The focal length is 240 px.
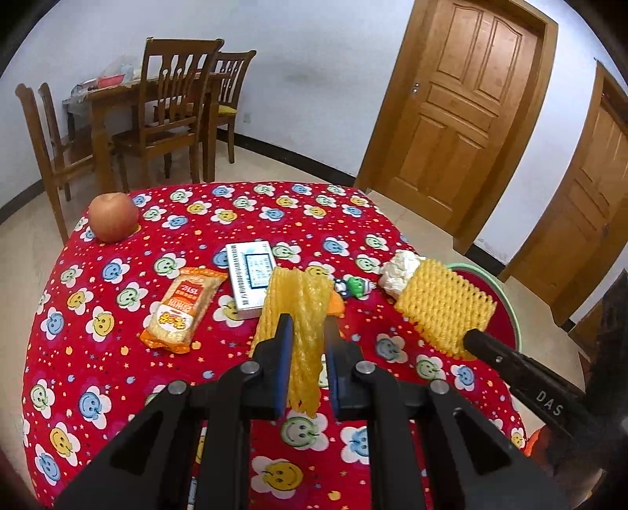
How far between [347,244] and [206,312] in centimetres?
21.3

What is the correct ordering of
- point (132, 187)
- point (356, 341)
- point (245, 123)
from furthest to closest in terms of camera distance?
1. point (245, 123)
2. point (132, 187)
3. point (356, 341)

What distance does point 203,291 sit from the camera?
21.0 centimetres

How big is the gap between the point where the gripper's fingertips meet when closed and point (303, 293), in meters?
0.017

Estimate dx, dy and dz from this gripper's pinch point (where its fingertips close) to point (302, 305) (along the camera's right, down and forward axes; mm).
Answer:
(-5, -10, 0)

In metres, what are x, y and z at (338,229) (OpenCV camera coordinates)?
(0.042, -0.047, 0.366)

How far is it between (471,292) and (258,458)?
0.213 meters

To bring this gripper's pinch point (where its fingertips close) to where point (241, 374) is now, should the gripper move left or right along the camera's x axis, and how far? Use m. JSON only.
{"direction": "left", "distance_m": 0.023}

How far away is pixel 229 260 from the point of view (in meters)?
0.243

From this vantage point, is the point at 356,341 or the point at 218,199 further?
the point at 218,199

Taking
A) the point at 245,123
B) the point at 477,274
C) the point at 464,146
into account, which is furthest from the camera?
the point at 245,123

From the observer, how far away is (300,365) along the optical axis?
113mm

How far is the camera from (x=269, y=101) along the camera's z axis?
5.451ft

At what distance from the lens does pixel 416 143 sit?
1.516 meters

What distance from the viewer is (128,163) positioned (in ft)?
3.951

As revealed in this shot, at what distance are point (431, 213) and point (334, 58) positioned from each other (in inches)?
54.53

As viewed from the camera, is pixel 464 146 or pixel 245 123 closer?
pixel 464 146

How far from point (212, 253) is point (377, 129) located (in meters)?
1.527

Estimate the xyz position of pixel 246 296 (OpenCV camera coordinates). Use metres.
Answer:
(-0.060, 0.034, 0.217)

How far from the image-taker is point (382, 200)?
1.800 metres

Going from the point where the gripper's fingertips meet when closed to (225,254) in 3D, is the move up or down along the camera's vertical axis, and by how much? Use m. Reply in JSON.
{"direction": "up", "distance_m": 0.042}

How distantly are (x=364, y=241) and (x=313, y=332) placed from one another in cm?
26.0

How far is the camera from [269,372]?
7.6 centimetres

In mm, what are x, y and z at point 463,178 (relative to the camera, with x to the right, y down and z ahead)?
(1124, -598, 1453)

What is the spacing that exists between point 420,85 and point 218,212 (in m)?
1.745

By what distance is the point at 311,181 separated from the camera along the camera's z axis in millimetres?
1756

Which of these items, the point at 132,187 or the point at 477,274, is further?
the point at 132,187
